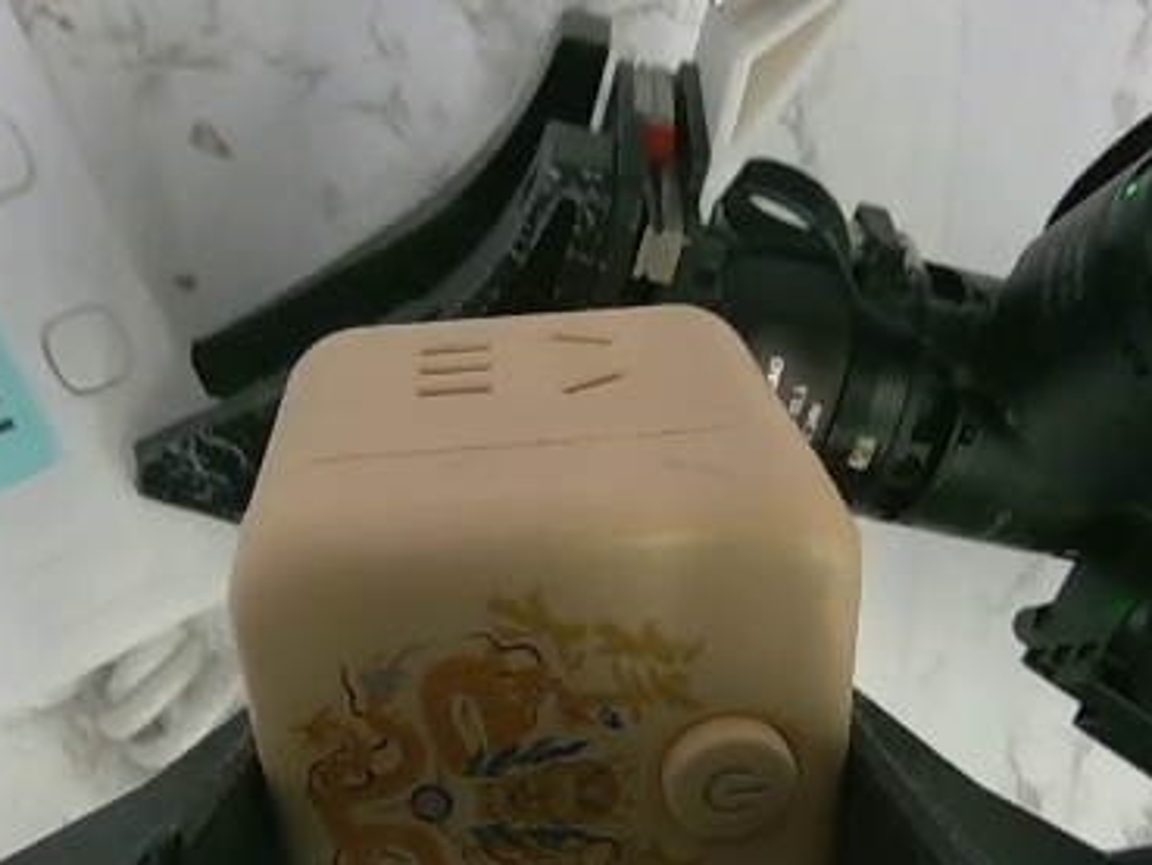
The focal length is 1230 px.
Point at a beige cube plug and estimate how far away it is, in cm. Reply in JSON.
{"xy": [544, 588], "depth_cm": 10.2}
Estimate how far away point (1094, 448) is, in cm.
21.3
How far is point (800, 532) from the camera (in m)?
0.103
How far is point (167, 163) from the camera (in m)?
0.285
